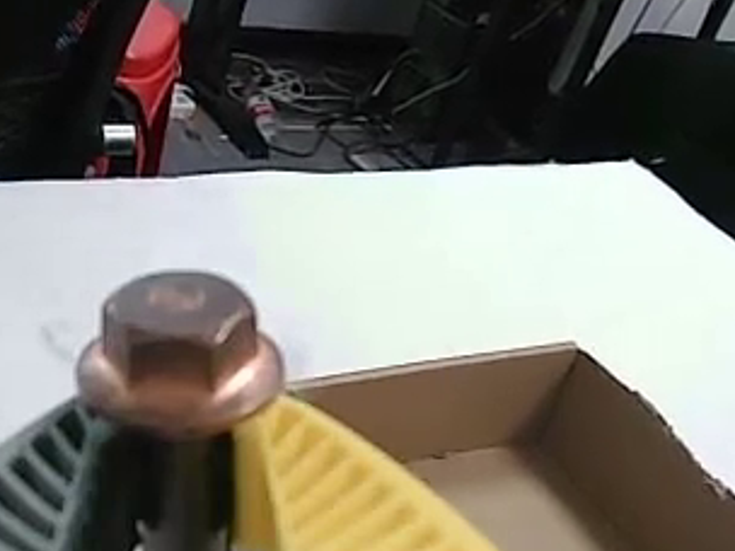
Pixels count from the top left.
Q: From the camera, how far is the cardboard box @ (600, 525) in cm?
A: The camera sees the cardboard box @ (600, 525) at a depth of 50.8 cm.
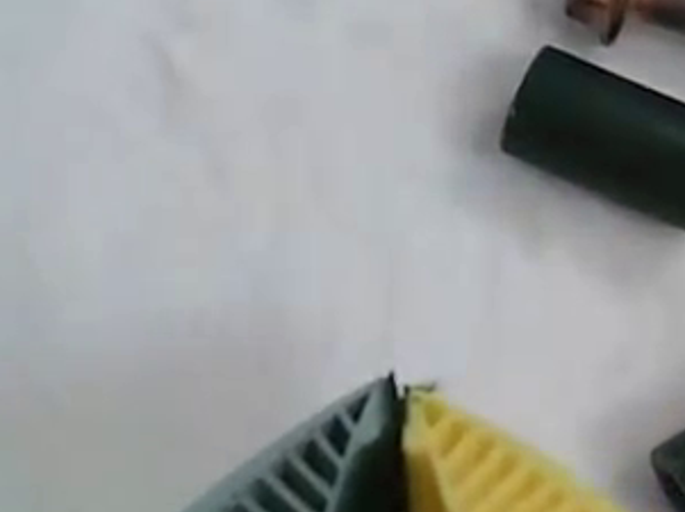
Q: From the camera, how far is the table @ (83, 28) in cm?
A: The camera sees the table @ (83, 28) at a depth of 18.5 cm.
